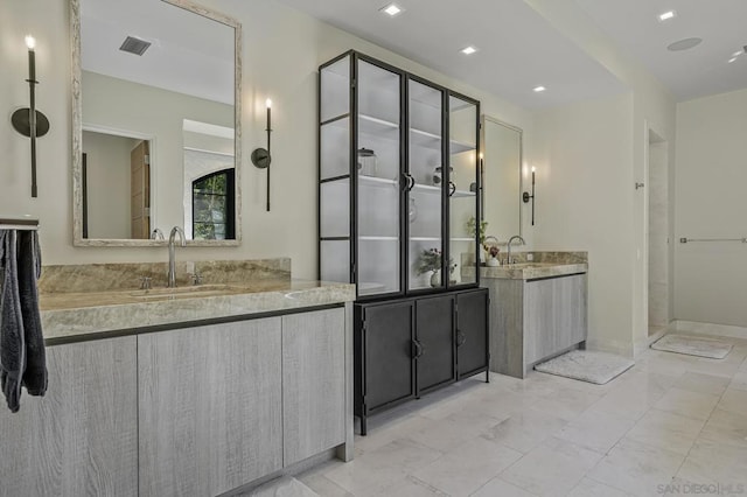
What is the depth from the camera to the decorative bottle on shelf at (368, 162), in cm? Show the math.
Edges: (367, 148), (367, 176)
True span across the view ≈ 18.8 cm
Span in pixels = 176 - 148 = 28 px
Focal length ≈ 440 px
Depth = focal length * true span / span in pixels = 440 * 18.8 / 28 = 295.4 cm
